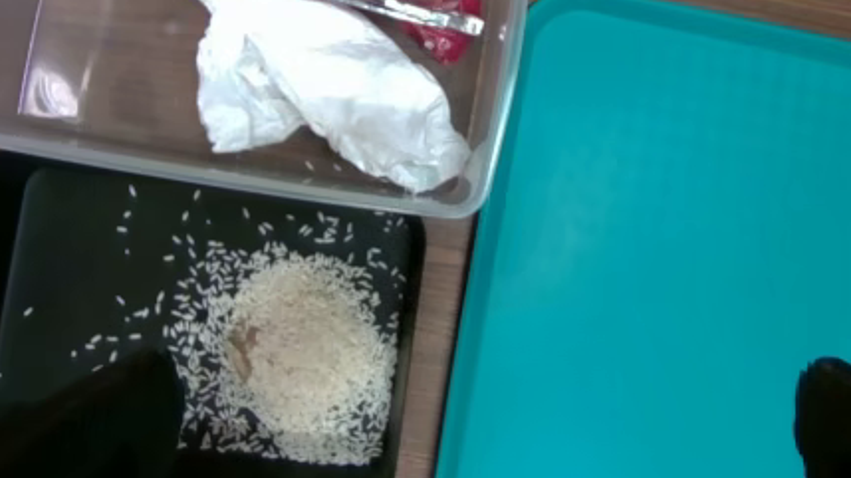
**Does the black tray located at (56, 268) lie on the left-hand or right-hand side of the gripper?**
Left, judging by the image.

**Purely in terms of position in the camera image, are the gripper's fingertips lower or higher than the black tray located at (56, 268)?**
In the camera image, the gripper's fingertips appear lower than the black tray located at (56, 268).

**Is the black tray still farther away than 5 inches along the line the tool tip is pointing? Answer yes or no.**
yes

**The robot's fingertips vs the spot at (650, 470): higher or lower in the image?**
In the image, the robot's fingertips appear higher than the spot at (650, 470).

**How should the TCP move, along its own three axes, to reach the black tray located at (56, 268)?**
Move 11.0 inches left, 6.7 inches down and 10.3 inches forward.

